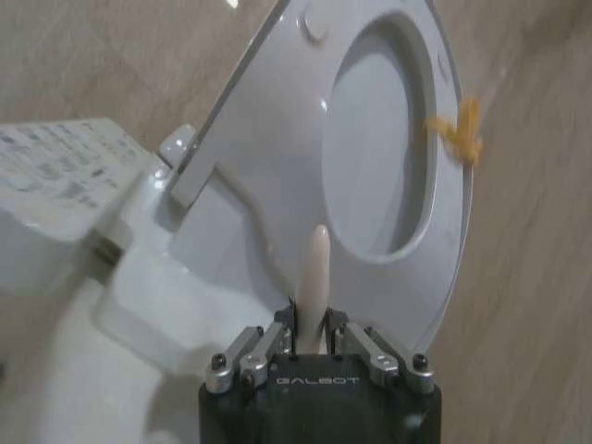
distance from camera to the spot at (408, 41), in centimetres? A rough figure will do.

43 cm

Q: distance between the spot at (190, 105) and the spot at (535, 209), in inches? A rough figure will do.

29 in

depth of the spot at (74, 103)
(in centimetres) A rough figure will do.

47 cm

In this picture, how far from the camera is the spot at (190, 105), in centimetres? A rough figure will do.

54 cm

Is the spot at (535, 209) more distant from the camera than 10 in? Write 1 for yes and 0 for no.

1

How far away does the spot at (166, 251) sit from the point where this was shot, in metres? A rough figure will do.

0.32 m

